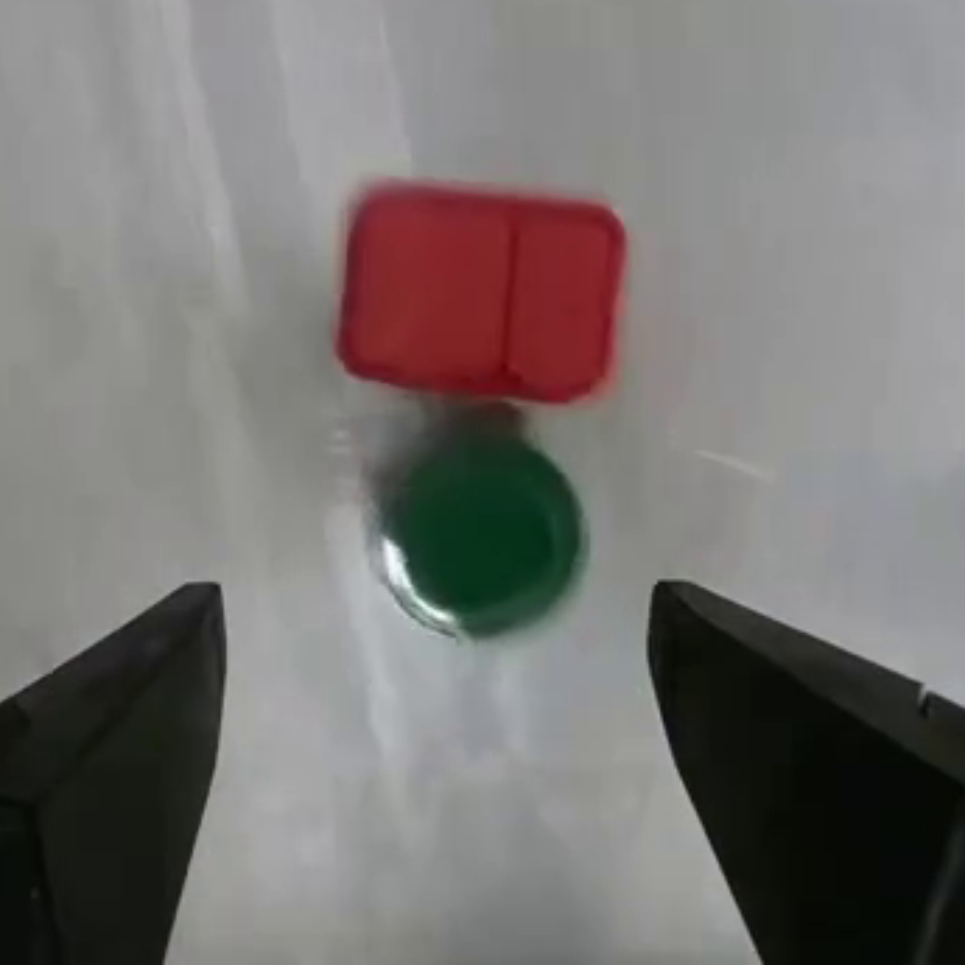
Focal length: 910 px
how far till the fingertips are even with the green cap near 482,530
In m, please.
It's 0.08 meters.
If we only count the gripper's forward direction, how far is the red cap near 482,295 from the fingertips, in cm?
Close to 12 centimeters.
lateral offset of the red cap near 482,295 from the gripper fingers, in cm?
I'd say 2 centimeters to the right.
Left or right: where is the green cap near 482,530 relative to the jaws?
Going by the photo, right.
